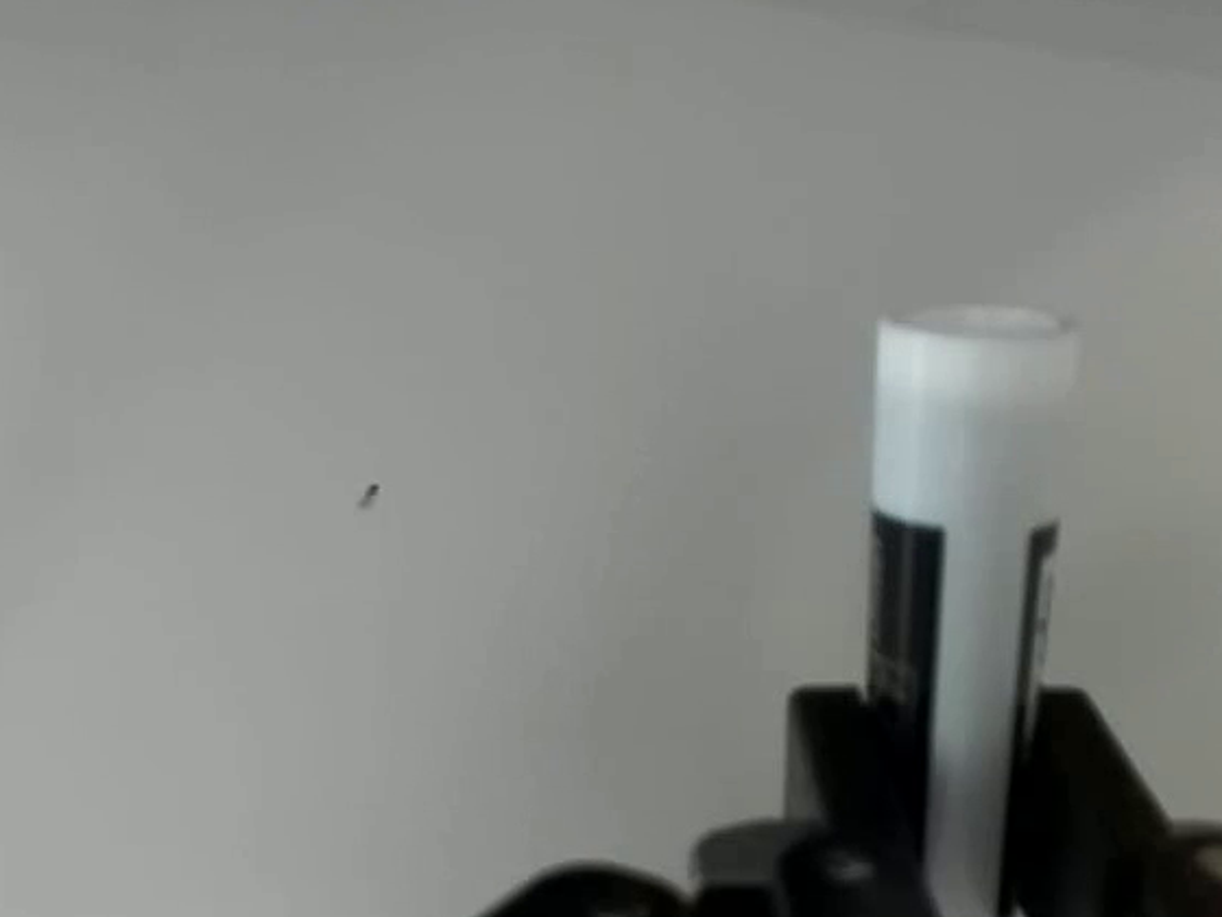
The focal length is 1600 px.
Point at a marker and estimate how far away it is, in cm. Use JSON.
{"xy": [969, 422], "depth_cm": 14.2}
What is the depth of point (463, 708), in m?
0.260
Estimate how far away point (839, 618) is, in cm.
28.6
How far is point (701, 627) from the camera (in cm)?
28.0
